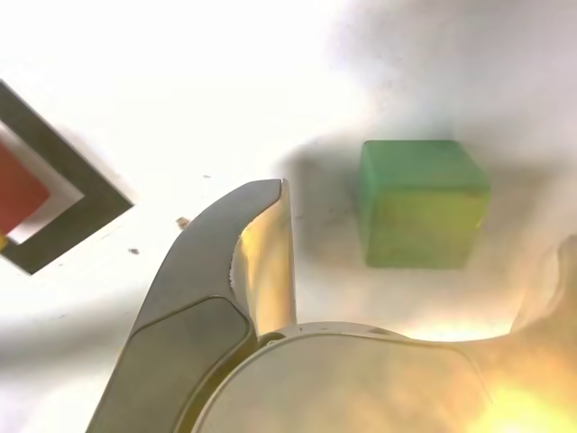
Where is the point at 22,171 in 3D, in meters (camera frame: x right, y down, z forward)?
(-0.127, -0.022, 0.168)

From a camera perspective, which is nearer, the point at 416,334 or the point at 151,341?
the point at 151,341

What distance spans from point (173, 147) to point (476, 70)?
0.423 feet

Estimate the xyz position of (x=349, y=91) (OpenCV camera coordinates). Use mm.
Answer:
(25, -50, 141)

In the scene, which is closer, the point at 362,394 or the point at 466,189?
the point at 362,394

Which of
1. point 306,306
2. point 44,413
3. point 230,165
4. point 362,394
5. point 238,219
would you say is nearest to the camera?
point 362,394

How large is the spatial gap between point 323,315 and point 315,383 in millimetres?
168

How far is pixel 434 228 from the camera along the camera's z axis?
0.399 ft

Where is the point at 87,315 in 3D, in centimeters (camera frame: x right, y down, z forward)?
(-13.3, 6.6, 23.3)

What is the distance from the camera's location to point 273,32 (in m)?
0.130

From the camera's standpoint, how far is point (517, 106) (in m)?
0.140

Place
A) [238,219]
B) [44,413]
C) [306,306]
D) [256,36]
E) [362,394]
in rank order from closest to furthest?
[362,394] < [238,219] < [256,36] < [306,306] < [44,413]

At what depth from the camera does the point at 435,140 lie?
14.9 cm

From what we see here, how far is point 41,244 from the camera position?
0.652 feet

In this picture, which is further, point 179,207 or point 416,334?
point 416,334

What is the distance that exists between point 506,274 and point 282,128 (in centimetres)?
14.6

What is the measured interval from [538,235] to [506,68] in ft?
0.294

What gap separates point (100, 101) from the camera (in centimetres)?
14.9

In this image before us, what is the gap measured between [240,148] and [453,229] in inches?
3.68

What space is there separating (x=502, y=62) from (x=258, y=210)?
0.110 metres

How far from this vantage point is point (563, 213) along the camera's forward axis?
166 mm

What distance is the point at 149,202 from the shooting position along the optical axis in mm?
178

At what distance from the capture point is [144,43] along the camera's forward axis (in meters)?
0.135
